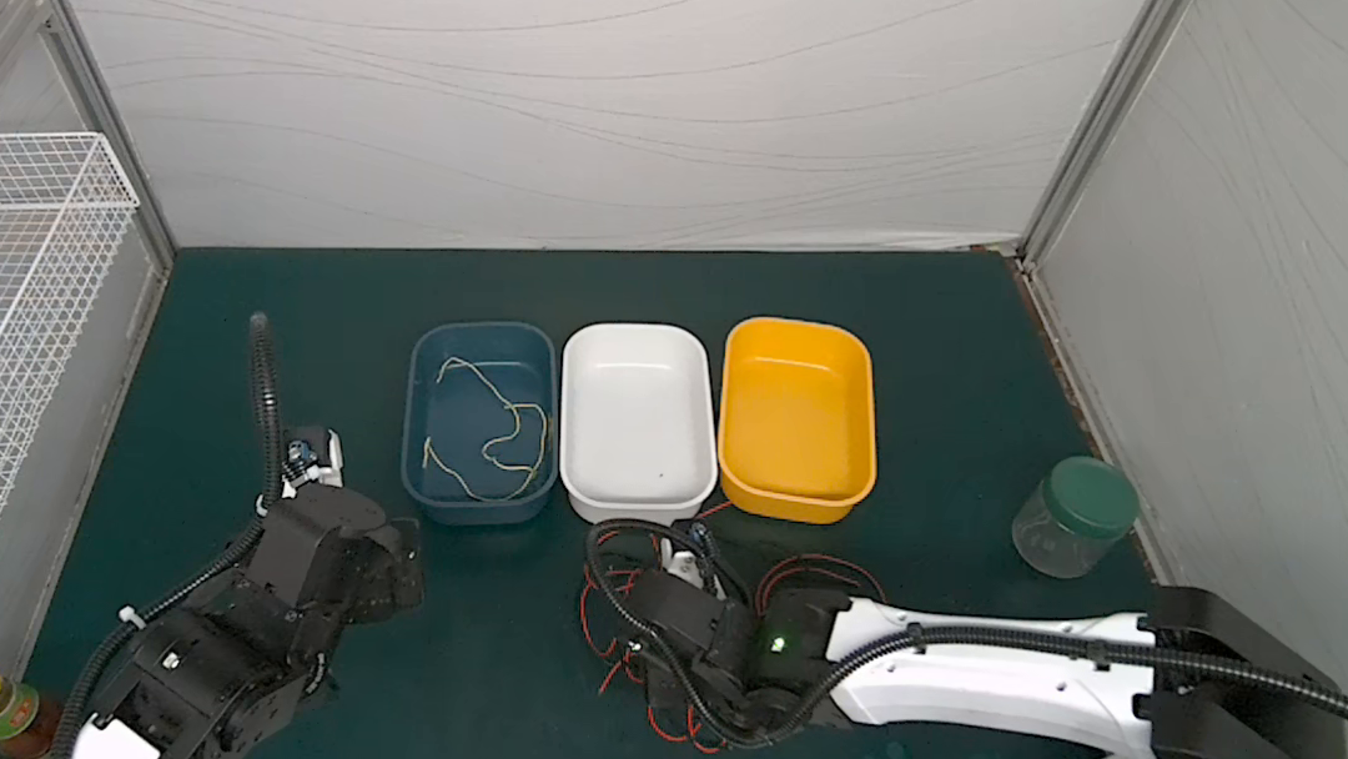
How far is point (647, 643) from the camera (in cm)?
62.0
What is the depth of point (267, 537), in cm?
53.3
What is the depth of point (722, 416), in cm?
99.2
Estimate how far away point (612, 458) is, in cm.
102.4
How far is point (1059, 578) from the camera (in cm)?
93.4
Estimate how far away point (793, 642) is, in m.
0.595
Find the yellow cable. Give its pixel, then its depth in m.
(513, 407), 1.067 m
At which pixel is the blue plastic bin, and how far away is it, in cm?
(478, 415), 106.6 cm
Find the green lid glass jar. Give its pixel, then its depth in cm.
(1060, 529), 88.1 cm
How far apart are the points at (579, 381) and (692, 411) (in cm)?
13.7
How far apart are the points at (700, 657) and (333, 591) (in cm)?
25.4
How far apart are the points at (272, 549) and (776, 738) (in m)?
0.331
